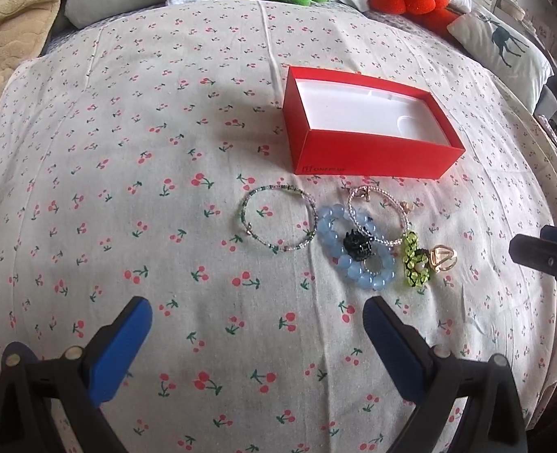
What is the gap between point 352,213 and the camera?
0.204 m

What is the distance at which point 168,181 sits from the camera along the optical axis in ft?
0.625

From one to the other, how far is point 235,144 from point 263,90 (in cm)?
9.4

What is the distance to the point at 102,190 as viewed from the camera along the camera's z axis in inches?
7.09

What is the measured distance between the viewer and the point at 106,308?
0.142 metres

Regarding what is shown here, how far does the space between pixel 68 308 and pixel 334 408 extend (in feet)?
0.685

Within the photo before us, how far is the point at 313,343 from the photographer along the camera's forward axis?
6.04 inches

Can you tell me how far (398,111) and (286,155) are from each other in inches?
5.53

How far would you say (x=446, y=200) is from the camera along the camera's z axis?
229mm

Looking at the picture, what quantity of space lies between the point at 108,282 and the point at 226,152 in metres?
0.146

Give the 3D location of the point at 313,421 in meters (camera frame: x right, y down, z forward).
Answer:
(0.027, 0.126, 0.126)

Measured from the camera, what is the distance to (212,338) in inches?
5.82

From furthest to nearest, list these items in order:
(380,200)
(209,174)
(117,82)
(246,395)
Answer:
(117,82) → (380,200) → (209,174) → (246,395)

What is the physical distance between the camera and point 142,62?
0.886 ft

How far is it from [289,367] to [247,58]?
1.179ft

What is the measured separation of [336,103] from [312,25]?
0.807 ft

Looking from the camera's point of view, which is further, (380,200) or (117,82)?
(117,82)

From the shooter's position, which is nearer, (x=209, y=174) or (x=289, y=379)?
(x=289, y=379)

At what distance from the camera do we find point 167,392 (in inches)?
4.91

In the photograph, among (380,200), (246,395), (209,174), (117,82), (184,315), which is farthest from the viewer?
(117,82)

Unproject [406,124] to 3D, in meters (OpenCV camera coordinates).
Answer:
(0.140, -0.108, 0.228)

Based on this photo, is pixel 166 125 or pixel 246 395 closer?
pixel 246 395

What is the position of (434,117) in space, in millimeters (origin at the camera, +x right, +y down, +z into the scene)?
(185, -125, 231)
